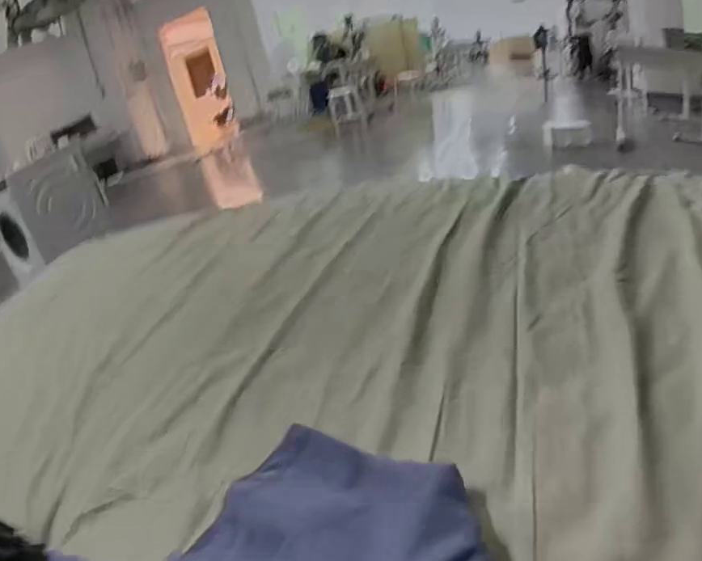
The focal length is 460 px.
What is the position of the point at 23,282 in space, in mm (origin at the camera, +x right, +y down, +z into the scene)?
(-2143, -123, 2572)

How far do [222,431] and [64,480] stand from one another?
186 millimetres

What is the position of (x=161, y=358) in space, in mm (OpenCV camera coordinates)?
(-233, 85, 530)

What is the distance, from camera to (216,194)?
3845 mm

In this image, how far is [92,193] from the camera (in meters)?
2.633

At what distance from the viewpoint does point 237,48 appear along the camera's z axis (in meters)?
6.341

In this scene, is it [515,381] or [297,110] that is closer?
[515,381]

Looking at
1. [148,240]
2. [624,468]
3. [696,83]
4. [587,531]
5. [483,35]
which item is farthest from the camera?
[483,35]

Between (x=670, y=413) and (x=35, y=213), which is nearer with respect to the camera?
(x=670, y=413)

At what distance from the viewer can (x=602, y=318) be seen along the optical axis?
1.307 ft

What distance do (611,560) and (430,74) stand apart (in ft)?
22.912

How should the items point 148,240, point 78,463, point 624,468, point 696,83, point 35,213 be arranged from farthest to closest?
1. point 696,83
2. point 35,213
3. point 148,240
4. point 78,463
5. point 624,468

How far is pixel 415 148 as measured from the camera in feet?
11.710

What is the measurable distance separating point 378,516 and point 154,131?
7.837m

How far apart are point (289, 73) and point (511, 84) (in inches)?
119.80

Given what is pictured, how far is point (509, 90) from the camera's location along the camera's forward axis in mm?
5393

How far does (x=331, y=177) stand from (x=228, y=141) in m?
3.631

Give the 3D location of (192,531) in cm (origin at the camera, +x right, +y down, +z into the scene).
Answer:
(-12.4, 17.8, 29.3)

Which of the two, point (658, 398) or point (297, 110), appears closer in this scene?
point (658, 398)

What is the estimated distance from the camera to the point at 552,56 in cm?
561.0

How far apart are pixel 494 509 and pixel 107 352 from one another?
0.550m

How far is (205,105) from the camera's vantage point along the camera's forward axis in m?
6.924

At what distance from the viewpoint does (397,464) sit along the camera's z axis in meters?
0.302
